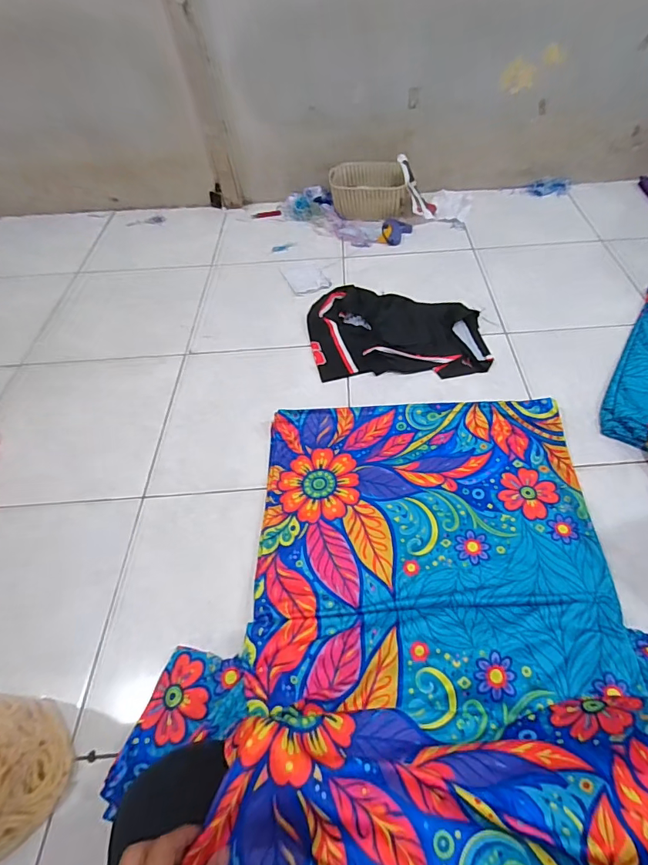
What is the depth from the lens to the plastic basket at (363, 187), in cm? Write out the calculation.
Opposite edges: (329, 190), (407, 190)
Actual size across the line of sight ≈ 26.0 cm
Size in pixels = 407 - 329 = 78 px
Focal length ≈ 430 px
Distance = focal length · actual size / size in pixels = 430 · 26.0 / 78 = 143.3 cm
